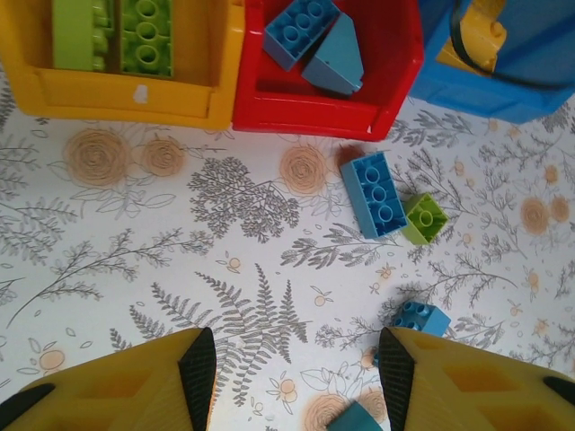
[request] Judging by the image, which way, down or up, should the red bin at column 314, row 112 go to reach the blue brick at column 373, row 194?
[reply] Down.
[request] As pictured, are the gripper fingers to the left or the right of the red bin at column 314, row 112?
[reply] Left.
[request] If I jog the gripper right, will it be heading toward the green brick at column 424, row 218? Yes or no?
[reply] Yes.
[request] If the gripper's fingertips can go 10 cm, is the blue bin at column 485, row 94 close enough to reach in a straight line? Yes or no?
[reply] No.
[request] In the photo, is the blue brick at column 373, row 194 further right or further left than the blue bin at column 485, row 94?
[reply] Left.
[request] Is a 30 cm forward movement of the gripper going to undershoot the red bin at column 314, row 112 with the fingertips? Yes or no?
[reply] No.
